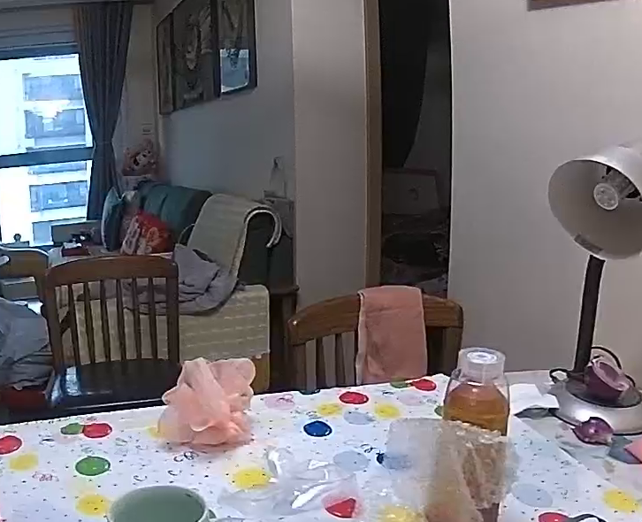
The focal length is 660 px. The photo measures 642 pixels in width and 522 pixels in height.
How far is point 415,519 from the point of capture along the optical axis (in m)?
0.605

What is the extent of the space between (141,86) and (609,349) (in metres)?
4.585

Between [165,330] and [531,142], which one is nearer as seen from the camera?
[531,142]

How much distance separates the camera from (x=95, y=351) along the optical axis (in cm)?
213.8

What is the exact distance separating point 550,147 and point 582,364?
18.67 inches

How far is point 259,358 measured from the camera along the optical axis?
7.853 feet

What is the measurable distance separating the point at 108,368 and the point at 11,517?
1.484 metres

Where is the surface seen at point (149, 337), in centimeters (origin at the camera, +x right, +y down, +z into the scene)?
(-58.0, 25.2, 217.3)

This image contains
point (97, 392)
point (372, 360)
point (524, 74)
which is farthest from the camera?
point (97, 392)

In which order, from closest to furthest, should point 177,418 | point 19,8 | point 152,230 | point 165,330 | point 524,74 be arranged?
point 177,418, point 524,74, point 165,330, point 152,230, point 19,8

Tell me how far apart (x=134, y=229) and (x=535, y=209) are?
118.27 inches

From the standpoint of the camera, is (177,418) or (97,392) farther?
(97,392)

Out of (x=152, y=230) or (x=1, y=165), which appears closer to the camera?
(x=152, y=230)

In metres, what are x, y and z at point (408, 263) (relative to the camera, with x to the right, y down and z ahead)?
(0.540, 0.004, 4.061)

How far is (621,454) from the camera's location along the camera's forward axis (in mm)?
805

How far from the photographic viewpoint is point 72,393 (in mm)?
1821

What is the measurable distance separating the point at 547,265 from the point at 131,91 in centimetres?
439.8

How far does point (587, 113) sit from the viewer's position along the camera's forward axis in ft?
3.775

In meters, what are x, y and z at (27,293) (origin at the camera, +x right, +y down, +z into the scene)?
(-2.115, 0.180, 4.475)

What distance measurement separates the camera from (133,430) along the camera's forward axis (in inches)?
33.22

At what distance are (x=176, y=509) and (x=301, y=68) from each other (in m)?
2.128

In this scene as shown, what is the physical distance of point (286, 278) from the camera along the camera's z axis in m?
2.568

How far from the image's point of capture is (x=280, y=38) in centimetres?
251.9
